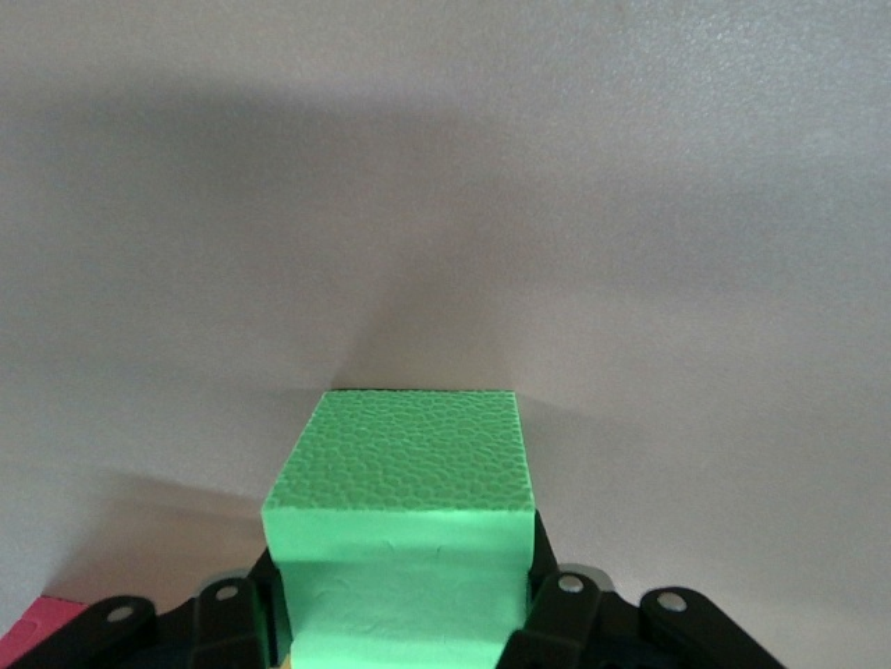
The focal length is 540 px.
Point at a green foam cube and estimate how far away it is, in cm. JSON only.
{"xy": [400, 505], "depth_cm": 11.5}
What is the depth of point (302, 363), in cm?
16.8
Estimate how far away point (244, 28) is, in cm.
13.2
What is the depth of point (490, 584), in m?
0.120
